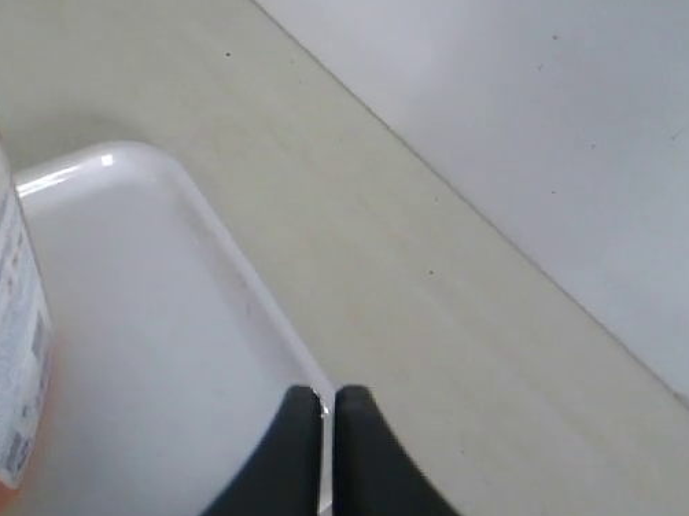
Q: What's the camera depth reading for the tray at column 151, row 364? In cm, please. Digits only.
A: 28.2
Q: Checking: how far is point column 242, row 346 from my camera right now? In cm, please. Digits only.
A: 29.6
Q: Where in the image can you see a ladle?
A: Not in frame.
